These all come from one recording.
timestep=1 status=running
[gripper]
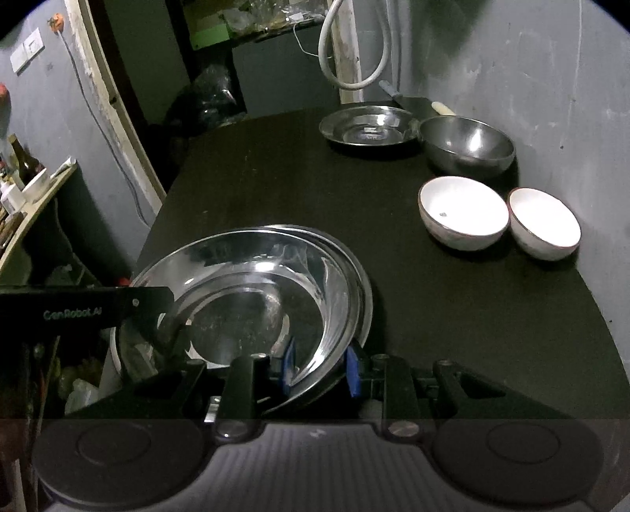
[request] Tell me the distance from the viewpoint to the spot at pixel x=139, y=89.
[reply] 1.301 metres
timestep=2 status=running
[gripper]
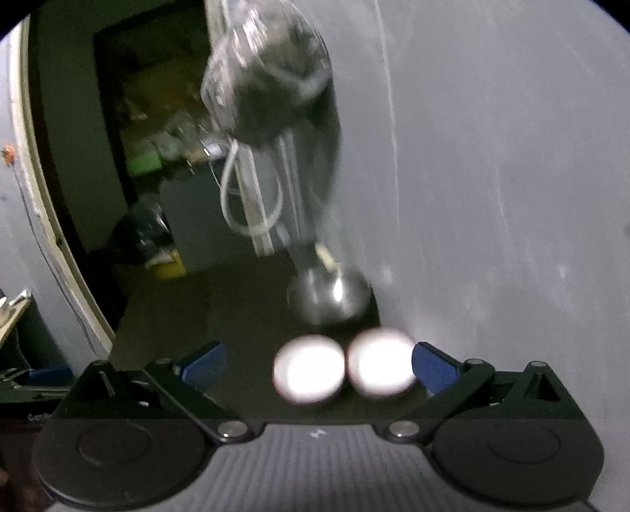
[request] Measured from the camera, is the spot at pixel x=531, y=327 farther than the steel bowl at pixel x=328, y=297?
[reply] no
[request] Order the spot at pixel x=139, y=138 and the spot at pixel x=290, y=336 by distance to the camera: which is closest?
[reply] the spot at pixel x=290, y=336
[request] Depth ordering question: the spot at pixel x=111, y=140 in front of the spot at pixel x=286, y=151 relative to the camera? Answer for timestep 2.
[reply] no
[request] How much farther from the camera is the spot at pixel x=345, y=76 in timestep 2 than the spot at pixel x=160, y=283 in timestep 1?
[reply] 0.106 metres
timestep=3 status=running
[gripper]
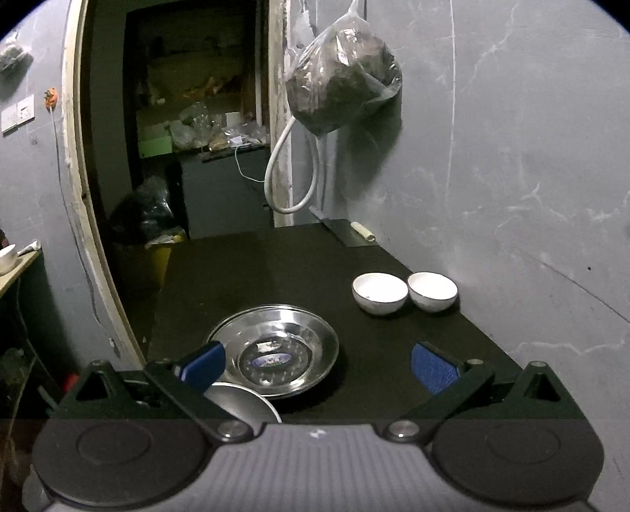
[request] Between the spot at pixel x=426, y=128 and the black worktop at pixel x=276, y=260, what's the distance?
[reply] 0.394 metres
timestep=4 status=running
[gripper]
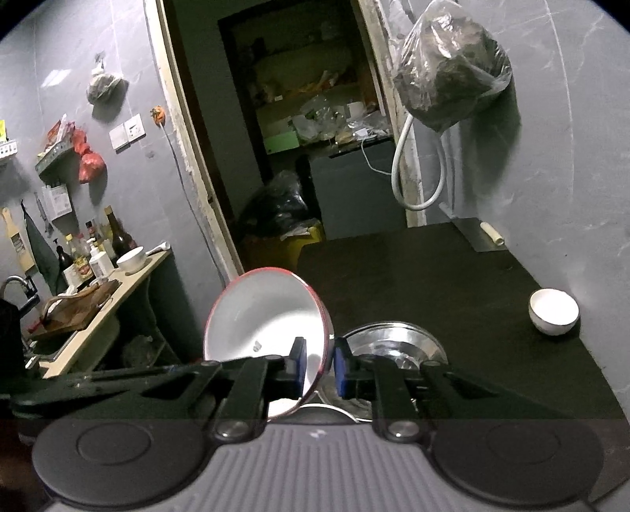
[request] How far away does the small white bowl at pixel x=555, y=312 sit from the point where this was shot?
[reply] 0.323 metres
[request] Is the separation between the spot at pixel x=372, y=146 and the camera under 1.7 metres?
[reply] yes
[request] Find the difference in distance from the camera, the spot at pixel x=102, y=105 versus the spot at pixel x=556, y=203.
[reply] 0.440 metres
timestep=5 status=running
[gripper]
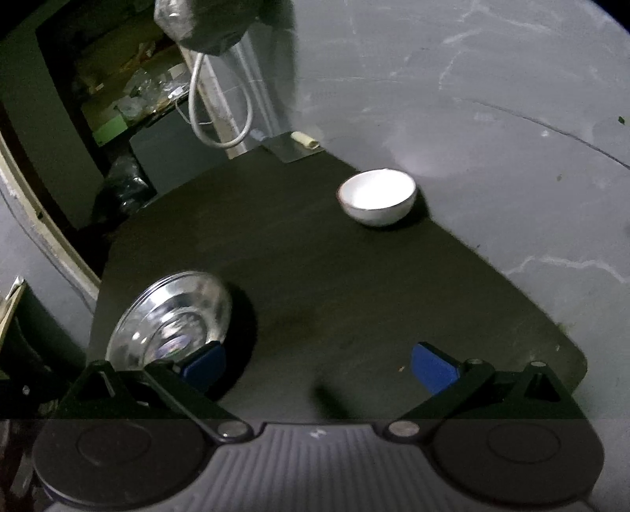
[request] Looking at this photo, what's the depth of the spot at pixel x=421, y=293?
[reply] 0.245 metres
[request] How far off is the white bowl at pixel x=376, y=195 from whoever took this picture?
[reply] 0.320 metres
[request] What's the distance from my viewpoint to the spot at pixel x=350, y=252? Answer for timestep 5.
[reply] 0.305 metres
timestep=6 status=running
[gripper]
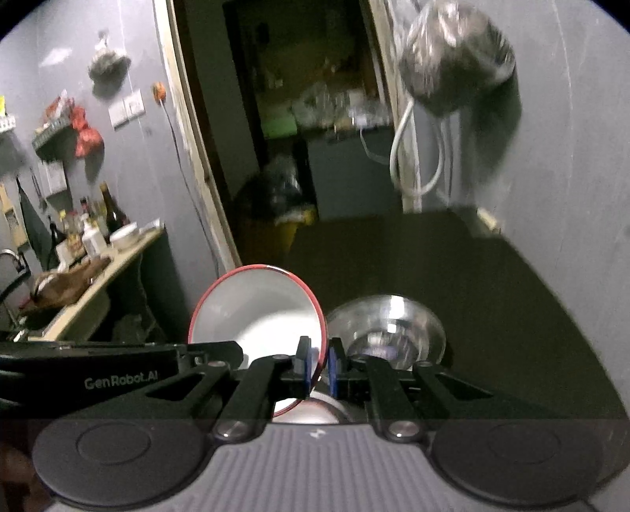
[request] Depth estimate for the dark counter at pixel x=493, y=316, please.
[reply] 0.369 metres
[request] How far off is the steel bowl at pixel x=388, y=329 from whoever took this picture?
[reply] 0.381 metres
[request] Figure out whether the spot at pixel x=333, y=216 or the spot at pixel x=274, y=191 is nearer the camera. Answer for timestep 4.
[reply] the spot at pixel x=333, y=216
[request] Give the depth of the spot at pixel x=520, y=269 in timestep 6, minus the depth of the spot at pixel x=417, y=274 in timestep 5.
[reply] 0.179 metres
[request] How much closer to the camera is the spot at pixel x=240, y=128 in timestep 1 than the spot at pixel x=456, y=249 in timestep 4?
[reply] 0.079 metres
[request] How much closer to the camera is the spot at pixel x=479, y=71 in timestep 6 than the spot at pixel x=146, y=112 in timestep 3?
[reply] 1.245 metres
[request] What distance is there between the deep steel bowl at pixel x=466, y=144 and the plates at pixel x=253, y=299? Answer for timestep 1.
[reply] 0.326 metres
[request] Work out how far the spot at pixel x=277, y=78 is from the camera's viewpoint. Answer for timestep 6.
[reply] 1.788 metres
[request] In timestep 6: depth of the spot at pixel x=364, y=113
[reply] 1.341 metres
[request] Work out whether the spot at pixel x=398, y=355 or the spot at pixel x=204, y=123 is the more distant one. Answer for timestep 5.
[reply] the spot at pixel x=204, y=123
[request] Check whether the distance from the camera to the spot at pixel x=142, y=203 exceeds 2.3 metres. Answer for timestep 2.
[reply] no
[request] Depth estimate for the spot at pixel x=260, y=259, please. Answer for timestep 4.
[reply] 2.067 metres
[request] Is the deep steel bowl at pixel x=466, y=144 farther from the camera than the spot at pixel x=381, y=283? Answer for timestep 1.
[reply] yes
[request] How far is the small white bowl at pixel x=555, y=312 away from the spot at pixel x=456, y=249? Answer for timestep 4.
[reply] 0.289 metres
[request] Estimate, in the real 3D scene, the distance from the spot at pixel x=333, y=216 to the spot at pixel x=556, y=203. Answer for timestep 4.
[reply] 1.118 metres
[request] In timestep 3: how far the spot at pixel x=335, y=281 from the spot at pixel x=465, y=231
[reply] 0.247 metres
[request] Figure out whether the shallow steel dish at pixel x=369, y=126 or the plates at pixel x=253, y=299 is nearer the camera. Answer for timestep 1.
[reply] the plates
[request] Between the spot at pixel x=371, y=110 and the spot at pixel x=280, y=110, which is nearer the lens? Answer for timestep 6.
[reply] the spot at pixel x=371, y=110
